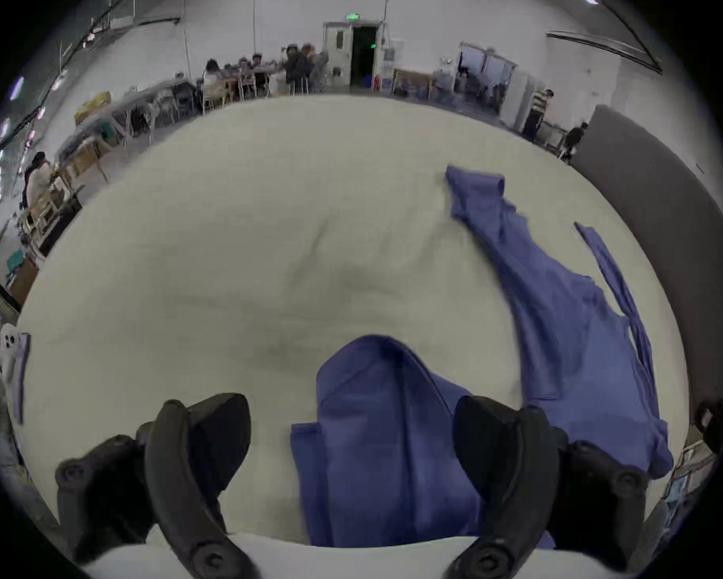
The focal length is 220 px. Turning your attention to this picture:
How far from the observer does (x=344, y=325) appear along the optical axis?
0.46 metres

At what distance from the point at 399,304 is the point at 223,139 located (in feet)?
2.78

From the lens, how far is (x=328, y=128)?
0.65 meters

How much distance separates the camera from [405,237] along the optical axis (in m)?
0.54

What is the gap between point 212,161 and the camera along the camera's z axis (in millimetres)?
571

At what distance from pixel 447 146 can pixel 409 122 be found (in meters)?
0.17

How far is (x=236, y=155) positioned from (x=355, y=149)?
39.8 centimetres

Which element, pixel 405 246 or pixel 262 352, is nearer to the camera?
pixel 262 352

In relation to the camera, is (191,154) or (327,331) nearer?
(327,331)

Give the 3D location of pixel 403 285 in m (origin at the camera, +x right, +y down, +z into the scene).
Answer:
(0.095, -0.009, 0.503)

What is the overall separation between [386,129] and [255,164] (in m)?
0.46

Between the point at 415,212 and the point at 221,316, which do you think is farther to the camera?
the point at 415,212

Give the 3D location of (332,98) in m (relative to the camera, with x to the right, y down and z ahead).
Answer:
(-0.113, -0.785, 0.702)

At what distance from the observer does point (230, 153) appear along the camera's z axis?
58.8cm

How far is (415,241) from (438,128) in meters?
0.55

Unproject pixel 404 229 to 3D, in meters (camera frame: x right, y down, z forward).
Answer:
(0.111, -0.152, 0.551)

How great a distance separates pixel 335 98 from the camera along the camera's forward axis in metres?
0.70

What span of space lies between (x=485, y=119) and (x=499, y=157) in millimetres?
5853

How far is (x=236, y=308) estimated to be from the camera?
0.43m

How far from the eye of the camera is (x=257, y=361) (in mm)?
405

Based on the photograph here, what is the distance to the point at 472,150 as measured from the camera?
2.230 feet
